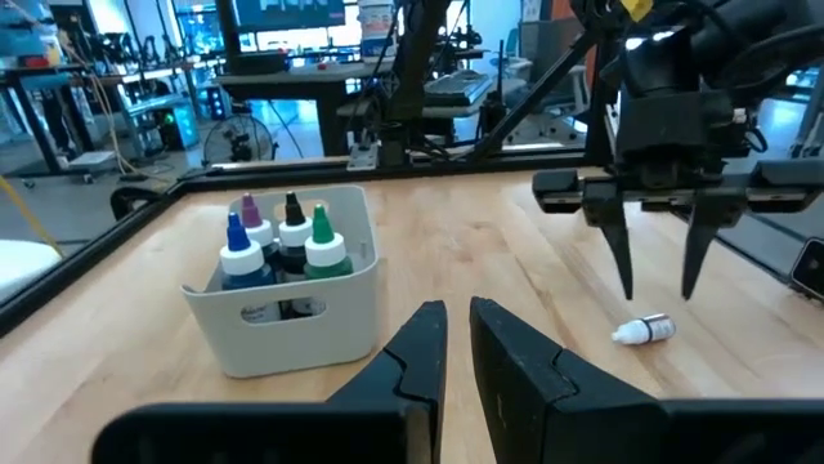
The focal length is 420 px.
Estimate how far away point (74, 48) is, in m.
3.424
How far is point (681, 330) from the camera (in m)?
0.335
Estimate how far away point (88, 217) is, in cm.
281.6
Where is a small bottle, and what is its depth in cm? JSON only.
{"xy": [648, 329], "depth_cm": 31.7}
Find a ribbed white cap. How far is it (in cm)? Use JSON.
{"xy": [325, 253], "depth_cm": 28.0}
